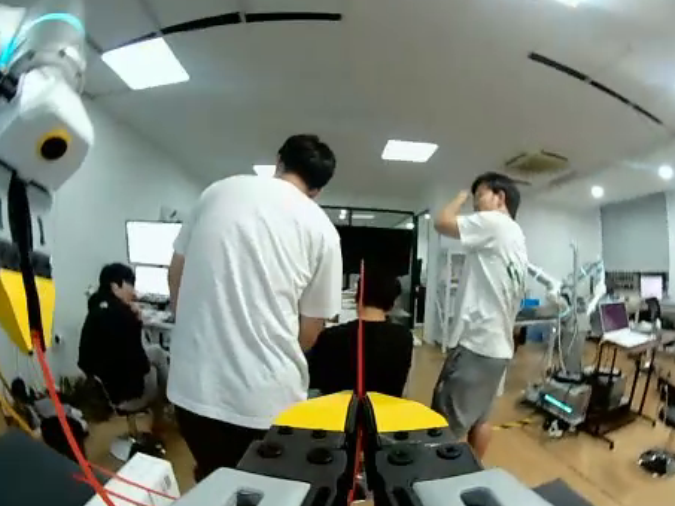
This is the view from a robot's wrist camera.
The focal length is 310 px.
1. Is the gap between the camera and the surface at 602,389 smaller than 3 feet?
No.
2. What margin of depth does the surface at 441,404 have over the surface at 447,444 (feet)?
3.6 feet.
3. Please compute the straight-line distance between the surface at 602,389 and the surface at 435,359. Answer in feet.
7.8 feet.
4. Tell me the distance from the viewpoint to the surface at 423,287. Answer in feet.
17.0 feet.
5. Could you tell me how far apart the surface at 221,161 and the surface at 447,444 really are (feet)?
15.7 feet.
